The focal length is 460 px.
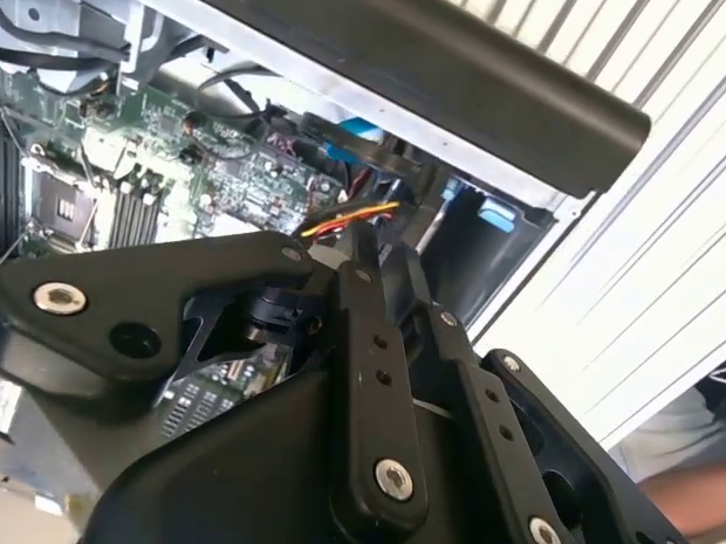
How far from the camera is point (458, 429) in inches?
3.41

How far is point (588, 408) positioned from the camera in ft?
1.59

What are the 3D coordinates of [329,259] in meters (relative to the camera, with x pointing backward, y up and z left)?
(-0.125, 0.003, 0.009)

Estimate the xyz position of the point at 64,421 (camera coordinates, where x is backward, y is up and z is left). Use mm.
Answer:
(-63, -21, 41)

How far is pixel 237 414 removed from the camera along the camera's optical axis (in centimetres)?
7.1

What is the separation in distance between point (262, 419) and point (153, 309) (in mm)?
25

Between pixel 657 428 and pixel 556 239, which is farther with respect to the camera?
pixel 657 428

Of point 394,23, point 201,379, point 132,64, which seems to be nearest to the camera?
point 394,23

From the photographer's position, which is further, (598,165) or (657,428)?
(657,428)

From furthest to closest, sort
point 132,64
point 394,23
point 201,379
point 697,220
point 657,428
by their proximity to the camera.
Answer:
point 657,428
point 201,379
point 697,220
point 132,64
point 394,23

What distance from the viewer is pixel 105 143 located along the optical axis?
37.8 centimetres

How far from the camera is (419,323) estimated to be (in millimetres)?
122

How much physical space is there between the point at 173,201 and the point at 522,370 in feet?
1.18

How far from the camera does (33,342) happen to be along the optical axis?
2.41 inches

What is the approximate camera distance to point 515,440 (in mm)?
82

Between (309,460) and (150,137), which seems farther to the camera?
(150,137)

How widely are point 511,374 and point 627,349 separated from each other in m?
0.40

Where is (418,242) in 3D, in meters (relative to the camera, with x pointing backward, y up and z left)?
(-0.234, 0.015, -0.028)

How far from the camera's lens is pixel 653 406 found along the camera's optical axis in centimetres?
47.4

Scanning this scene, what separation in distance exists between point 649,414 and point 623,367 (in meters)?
0.08

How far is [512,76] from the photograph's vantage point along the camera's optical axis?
0.561ft

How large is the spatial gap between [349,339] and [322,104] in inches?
7.66

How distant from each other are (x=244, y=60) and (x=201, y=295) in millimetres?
204
